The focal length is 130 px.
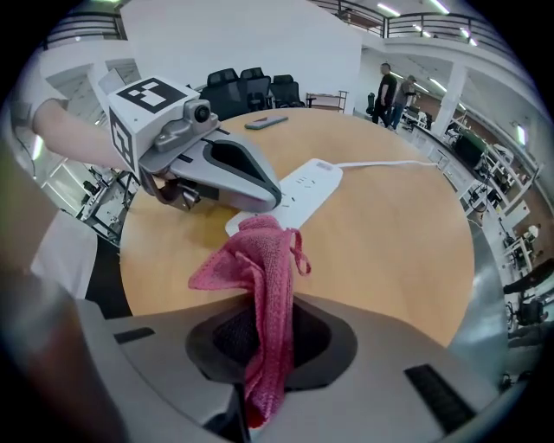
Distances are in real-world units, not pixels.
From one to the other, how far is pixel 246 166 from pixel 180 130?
8.1 centimetres

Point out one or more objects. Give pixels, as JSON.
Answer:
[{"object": "pink cloth", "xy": [257, 260]}]

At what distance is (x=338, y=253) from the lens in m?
0.144

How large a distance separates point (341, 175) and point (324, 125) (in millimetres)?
329

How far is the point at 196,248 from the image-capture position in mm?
160

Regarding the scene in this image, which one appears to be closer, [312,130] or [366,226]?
[366,226]

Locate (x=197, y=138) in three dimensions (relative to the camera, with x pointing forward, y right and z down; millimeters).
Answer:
(114, -83, -96)

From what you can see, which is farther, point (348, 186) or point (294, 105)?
point (294, 105)

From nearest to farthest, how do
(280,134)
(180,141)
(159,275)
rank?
1. (180,141)
2. (159,275)
3. (280,134)

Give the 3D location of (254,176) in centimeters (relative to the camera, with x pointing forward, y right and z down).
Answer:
(13.7, -2.3, -5.5)

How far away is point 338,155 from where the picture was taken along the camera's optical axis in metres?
0.268

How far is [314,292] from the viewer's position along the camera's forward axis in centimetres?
12.4

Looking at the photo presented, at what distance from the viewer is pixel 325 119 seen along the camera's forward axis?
0.445 m

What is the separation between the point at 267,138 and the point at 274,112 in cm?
37.2

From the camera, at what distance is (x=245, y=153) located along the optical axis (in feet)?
0.437

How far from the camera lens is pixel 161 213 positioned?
0.208 m

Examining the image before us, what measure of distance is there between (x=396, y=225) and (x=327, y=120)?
1.712 feet

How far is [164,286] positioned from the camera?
13.3cm
